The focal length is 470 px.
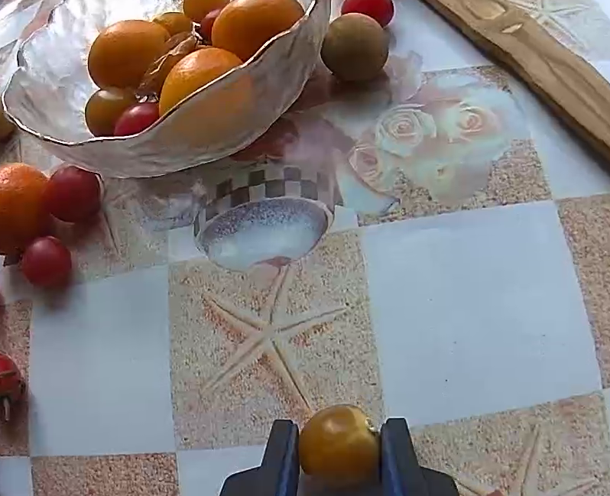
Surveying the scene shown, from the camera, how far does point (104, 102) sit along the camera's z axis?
0.560 feet

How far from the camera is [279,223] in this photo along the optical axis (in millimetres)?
158

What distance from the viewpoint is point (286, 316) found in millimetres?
144

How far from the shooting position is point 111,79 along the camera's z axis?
6.95 inches

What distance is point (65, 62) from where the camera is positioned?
7.07 inches

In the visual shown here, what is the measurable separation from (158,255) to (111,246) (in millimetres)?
23

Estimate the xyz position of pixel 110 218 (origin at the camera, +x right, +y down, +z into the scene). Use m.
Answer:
(-0.077, -0.013, 0.175)

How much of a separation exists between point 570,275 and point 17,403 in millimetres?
205

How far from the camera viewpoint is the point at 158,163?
5.83 inches

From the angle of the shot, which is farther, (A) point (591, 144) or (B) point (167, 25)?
(B) point (167, 25)

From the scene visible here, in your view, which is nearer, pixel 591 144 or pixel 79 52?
pixel 591 144

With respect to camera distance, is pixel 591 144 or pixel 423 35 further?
pixel 423 35

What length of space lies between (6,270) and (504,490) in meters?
0.21

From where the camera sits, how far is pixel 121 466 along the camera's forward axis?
0.443 ft

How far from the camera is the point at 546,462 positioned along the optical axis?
0.360 feet

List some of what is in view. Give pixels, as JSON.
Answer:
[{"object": "glass bowl", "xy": [302, 17]}]

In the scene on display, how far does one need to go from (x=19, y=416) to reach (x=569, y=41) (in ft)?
0.89

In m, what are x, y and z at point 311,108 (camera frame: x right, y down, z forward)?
(0.002, -0.054, 0.175)
